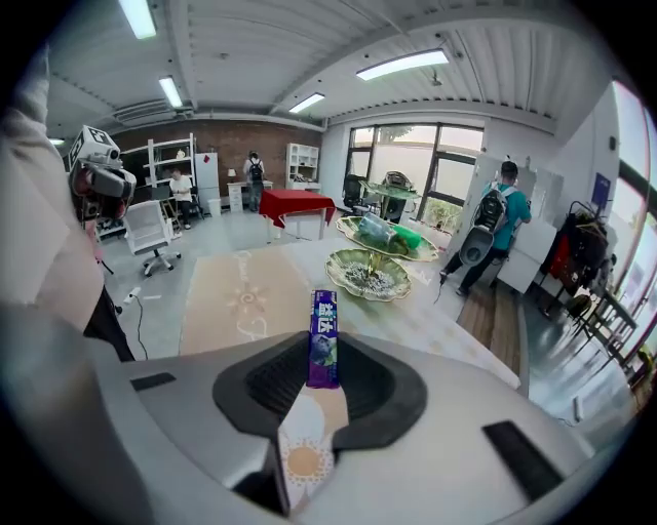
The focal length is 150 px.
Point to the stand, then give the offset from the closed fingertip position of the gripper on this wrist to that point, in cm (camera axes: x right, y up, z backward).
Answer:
(355, 271), offset (9.7, 1.7, -35.6)

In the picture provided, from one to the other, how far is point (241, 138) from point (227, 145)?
42.5cm

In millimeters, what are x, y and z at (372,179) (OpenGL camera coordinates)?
(1256, 2158, -3866)

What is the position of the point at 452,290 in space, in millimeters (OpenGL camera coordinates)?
(1648, -412, -1683)

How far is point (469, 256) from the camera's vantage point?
1.37 meters

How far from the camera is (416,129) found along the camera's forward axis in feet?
8.29

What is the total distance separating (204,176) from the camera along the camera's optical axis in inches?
113.50

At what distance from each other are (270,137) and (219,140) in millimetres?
1437

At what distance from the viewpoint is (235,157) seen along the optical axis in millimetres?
3437

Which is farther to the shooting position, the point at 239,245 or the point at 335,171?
the point at 335,171

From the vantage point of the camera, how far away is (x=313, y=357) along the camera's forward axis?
9.6 cm

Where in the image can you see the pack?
(323,333)

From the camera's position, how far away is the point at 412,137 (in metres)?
2.68

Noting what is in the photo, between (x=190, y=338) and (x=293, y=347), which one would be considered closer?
(x=293, y=347)

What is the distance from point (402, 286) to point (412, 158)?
3.80 m

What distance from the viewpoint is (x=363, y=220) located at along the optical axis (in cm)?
31.8

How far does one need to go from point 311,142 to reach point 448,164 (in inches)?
159.93

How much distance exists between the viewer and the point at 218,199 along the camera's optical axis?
320.0 centimetres

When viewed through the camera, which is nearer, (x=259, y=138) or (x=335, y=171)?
(x=259, y=138)
